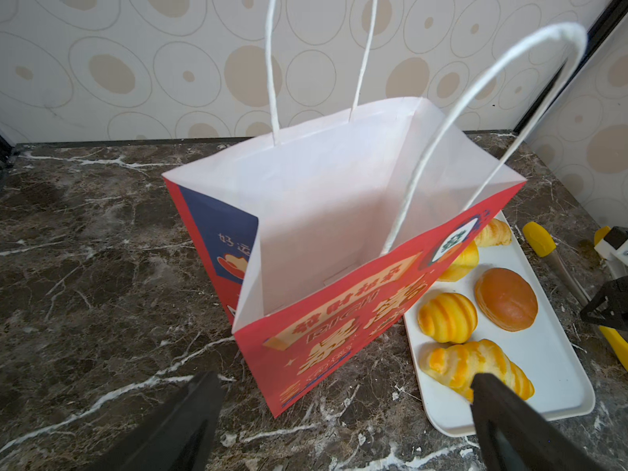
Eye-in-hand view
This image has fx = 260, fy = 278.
- left or right to line up w/ the round brown bun at pixel (506, 298)?
(a) right
(b) left
- (a) right
- What's the approach-axis offset to the croissant at pixel (454, 364) from the fingertips?
(a) 8.6cm
(b) 2.1cm
(c) 17.4cm
(d) 4.2cm
- (c) 17.4cm
- How far forward along the gripper's pointing direction does the round brown bun at pixel (506, 298) sit relative to the gripper's fingertips?
(a) 9.1cm
(b) 25.8cm
(c) 43.3cm
(d) 15.3cm
- (b) 25.8cm
- Which way is the croissant at pixel (454, 364) from the fingertips, left or right, and how far?
(a) left by 14.3cm
(b) right by 14.3cm
- (b) right by 14.3cm
